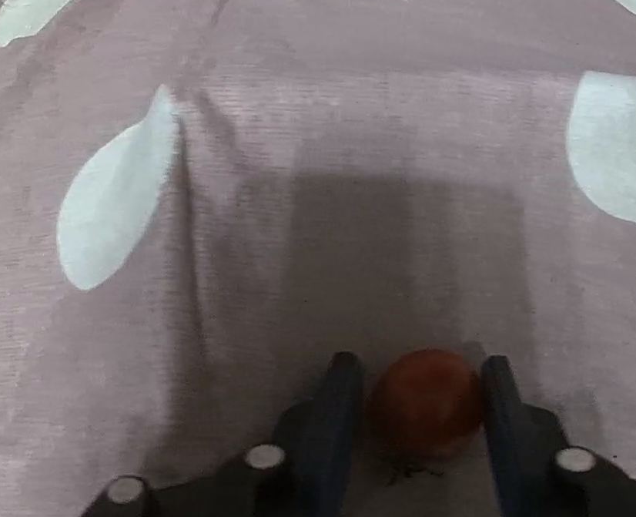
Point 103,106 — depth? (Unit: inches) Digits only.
6.7
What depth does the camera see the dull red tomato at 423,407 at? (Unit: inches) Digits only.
4.0
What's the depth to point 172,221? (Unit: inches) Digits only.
4.7
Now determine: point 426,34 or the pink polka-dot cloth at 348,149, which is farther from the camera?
point 426,34
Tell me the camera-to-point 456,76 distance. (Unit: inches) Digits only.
5.5
